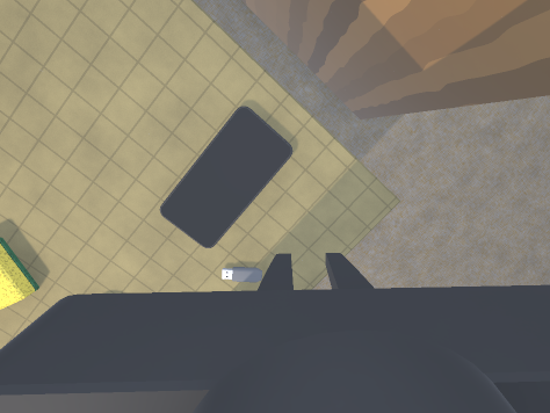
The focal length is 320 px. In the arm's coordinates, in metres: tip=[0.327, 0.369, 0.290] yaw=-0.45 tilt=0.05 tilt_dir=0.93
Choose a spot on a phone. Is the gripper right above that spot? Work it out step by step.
Phone: pixel (226, 178)
Where the gripper would land: (290, 178)
Error right in the image ≈ -0.068 m
Error up in the image ≈ 0.002 m
Image right, in the arm's axes = (cos(yaw), sin(yaw)) = (cos(-0.45), sin(-0.45)) = (0.900, -0.435)
Image up, in the arm's axes = (-sin(yaw), cos(yaw)) = (0.435, 0.900)
Move = error right * image right + error up * image up = -0.068 * (0.900, -0.435) + 0.002 * (0.435, 0.900) = (-0.060, 0.031) m
Target = tip + move = (0.327, 0.369) + (-0.060, 0.031) = (0.267, 0.400) m
Distance to move = sqrt((-0.060)^2 + 0.031^2) = 0.068 m
Lined up (within 0.02 m)? 0.068 >= 0.02, so no
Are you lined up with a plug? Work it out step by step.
Plug: pixel (243, 274)
Where the gripper would land: (290, 178)
Error right in the image ≈ -0.056 m
Error up in the image ≈ -0.109 m
Image right, in the arm's axes = (cos(yaw), sin(yaw)) = (cos(-0.45), sin(-0.45)) = (0.900, -0.435)
Image up, in the arm's axes = (-sin(yaw), cos(yaw)) = (0.435, 0.900)
Move = error right * image right + error up * image up = -0.056 * (0.900, -0.435) + (-0.109) * (0.435, 0.900) = (-0.098, -0.074) m
Target = tip + move = (0.327, 0.369) + (-0.098, -0.074) = (0.229, 0.295) m
Distance to move = sqrt((-0.098)^2 + (-0.074)^2) = 0.123 m
Lined up (within 0.02 m)? 0.123 >= 0.02, so no
